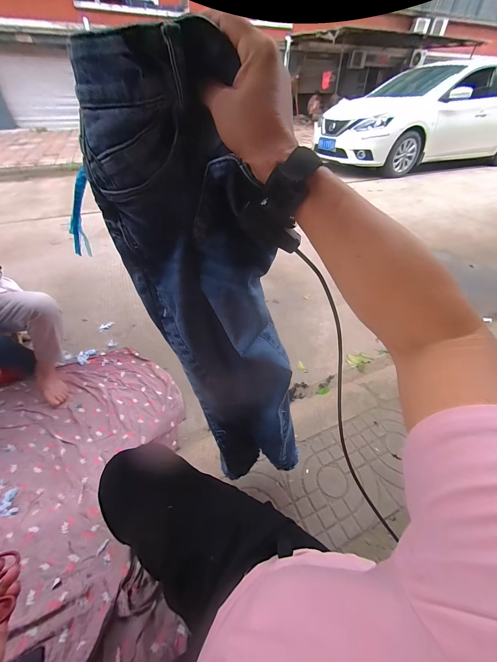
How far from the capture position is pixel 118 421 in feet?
3.50

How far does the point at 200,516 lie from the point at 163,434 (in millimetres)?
663

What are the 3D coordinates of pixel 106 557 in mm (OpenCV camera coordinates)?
(-395, 628, 703)

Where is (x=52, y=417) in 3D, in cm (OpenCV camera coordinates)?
(-86.5, 38.1, 112.2)

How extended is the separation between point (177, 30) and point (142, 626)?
1.04 m

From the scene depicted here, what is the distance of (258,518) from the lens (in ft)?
1.48

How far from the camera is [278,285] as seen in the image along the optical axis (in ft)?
5.33

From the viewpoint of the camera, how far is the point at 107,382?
120.8cm

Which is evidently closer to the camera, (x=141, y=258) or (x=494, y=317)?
(x=141, y=258)

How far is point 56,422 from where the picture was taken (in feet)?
3.67

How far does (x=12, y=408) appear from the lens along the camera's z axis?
3.582 feet

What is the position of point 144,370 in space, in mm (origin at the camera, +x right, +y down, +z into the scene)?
(-522, 198, 1277)

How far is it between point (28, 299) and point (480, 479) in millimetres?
1323

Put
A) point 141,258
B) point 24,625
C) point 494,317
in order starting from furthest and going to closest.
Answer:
point 494,317 > point 24,625 > point 141,258

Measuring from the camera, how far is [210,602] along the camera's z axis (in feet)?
1.21

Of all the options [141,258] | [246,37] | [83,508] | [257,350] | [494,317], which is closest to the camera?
[246,37]

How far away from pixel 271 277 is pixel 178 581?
1450mm

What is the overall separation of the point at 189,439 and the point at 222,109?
3.413 feet

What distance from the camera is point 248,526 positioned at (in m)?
0.43

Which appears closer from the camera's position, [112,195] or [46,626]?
[112,195]

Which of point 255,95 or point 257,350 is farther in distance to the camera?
point 257,350

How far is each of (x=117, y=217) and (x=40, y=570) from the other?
0.98 meters

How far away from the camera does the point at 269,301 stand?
165.6 centimetres
